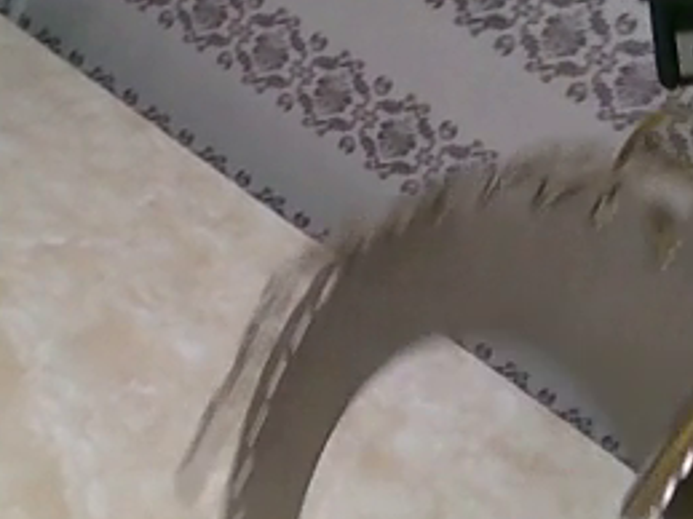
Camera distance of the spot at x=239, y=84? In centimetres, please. 83.9 centimetres
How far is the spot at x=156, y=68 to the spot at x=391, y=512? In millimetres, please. 437 millimetres
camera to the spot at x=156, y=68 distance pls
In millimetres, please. 860 millimetres
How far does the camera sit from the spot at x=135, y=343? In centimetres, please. 60.3 centimetres
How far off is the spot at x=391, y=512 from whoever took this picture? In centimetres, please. 60.2 centimetres
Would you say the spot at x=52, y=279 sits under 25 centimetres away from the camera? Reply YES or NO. NO
